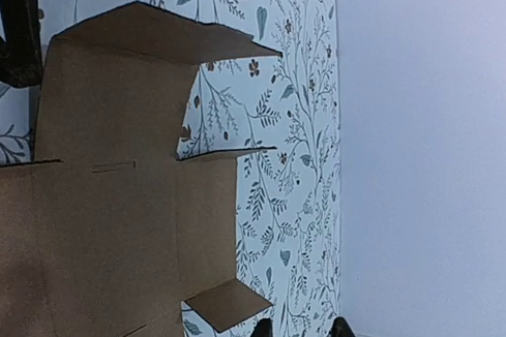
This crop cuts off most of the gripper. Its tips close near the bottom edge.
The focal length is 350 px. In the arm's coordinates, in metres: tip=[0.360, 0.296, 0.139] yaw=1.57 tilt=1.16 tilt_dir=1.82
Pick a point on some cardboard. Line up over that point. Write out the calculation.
Cardboard: pixel (92, 238)
Spot straight below the gripper: (62, 238)
Offset right in the picture: about 0.019 m
Offset up in the picture: about -0.007 m
Picture right, in the arm's axes = (cos(yaw), sin(yaw)) = (cos(1.57), sin(1.57)) = (0.001, 1.000)
Picture up, in the arm's axes = (-sin(yaw), cos(yaw)) = (-1.000, 0.001)
Move = offset right * picture right + offset up * picture up = 0.019 * (0.001, 1.000) + (-0.007) * (-1.000, 0.001) = (0.007, 0.019) m
Target = tip + move = (0.360, 0.296) + (0.007, 0.019) = (0.367, 0.315) m
Distance to move = sqrt(0.007^2 + 0.019^2) = 0.02025 m
Lined up before moving (within 0.02 m)? 0.02025 >= 0.02, so no
